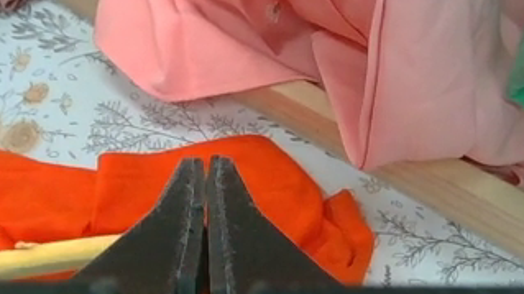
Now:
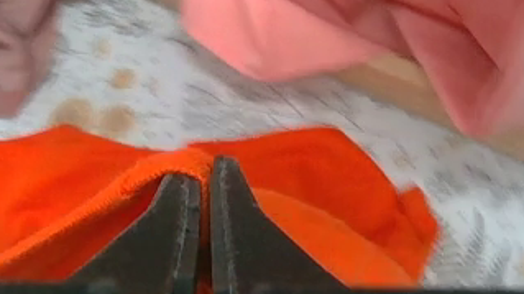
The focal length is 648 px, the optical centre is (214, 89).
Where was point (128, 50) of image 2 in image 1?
[47, 64]
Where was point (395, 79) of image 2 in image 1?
[303, 108]
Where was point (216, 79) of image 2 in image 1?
[130, 101]
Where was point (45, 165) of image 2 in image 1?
out of view
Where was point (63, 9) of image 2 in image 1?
out of view
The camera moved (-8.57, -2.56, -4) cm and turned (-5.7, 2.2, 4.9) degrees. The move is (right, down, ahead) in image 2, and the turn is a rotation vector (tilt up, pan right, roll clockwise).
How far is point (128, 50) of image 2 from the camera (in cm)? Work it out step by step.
Match in image 1: (47, 64)
Lens distortion: small
Without the rotation = (47, 64) rotated by (5.7, -2.2, -4.9) degrees = (14, 14)
Shift in x = 14 − 128 = -114 px
Pixels from centre = 14 − 214 = -200 px
Depth = (focal length × move right − pixels from centre × move ahead) / shift = (648 × (-8.57) − (-200) × (-4)) / (-114) = (-5553.36 − 800) / (-114) = -6353.36 / (-114) = 55.7 cm
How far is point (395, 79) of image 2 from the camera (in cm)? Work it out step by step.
Match in image 1: (303, 108)
Lens distortion: small
Without the rotation = (303, 108) rotated by (5.7, -2.2, -4.9) degrees = (277, 37)
Shift in x = 277 − 395 = -118 px
Pixels from centre = 277 − 214 = 63 px
Depth = (focal length × move right − pixels from centre × move ahead) / shift = (648 × (-8.57) − 63 × (-4)) / (-118) = (-5553.36 − (-252)) / (-118) = -5301.36 / (-118) = 44.9 cm
